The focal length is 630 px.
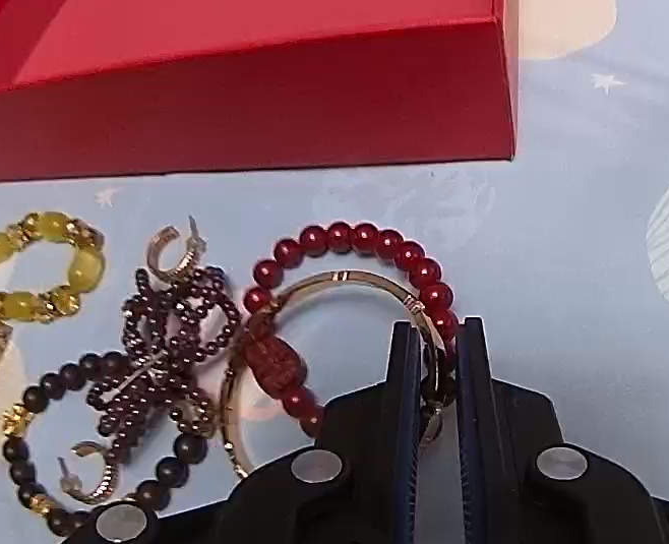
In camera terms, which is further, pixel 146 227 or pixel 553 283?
pixel 146 227

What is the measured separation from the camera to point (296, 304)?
0.165m

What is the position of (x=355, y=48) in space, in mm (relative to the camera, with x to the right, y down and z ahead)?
(4, -51, 138)

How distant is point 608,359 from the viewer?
0.132 meters

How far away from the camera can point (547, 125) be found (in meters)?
0.168

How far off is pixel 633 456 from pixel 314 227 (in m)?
0.099

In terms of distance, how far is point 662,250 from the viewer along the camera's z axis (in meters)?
0.138

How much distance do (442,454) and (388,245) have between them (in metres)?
0.054

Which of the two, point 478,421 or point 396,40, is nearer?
point 478,421

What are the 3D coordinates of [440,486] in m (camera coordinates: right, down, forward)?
(0.021, 0.047, 0.130)

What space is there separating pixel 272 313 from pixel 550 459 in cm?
9.8

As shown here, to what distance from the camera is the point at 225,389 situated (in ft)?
0.517

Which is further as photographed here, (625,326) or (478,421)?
(625,326)

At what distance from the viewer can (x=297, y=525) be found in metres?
0.070

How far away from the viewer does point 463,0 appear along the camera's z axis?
0.669ft

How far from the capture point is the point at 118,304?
0.605ft

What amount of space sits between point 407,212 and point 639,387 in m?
0.076
